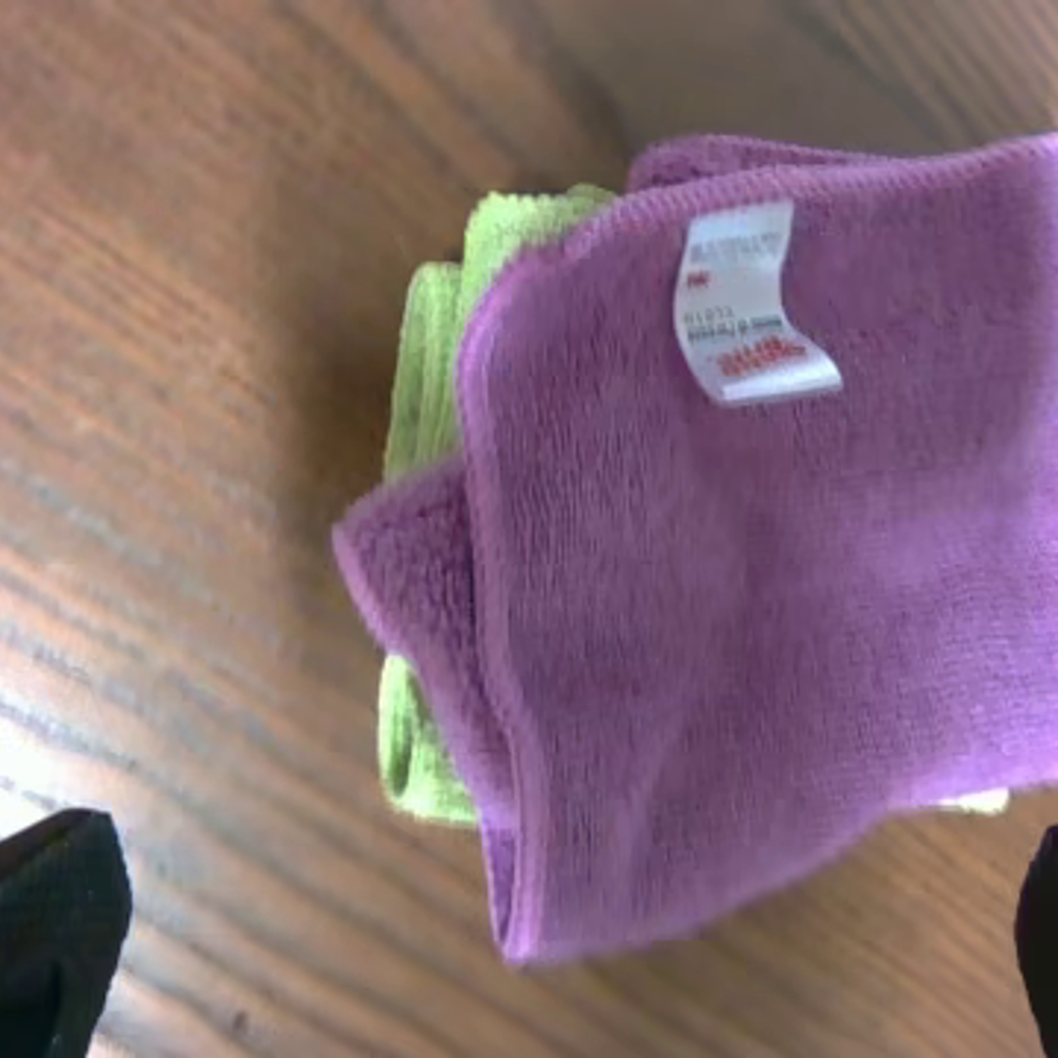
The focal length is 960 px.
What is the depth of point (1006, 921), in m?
0.262
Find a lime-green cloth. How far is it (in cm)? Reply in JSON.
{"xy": [424, 783], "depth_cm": 16.6}
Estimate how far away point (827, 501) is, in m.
0.161
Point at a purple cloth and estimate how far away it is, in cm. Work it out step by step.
Pixel: (771, 621)
Edges: (689, 183), (921, 806)
Size in the image = sqrt((921 - 689)**2 + (806 - 183)**2) = 665 px
Actual size ~ 12.0 cm
Depth = focal length * actual size / size in the image = 960 * 12.0 / 665 = 17.3 cm
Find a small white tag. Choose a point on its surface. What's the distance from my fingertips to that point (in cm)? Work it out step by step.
Where the fingertips would meet: at (557, 867), depth ~ 9.5 cm
Small white tag: at (756, 362), depth ~ 15.4 cm
Forward = object depth - fingertip depth = 15.4 - 9.5 = 5.9 cm
Right of the fingertips ~ 3.1 cm
Down from the fingertips ~ -6.1 cm
Distance = sqrt(forward**2 + right**2 + down**2) = sqrt(5.9**2 + 3.1**2 + (-6.1)**2) = 9.0 cm
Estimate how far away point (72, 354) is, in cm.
18.1
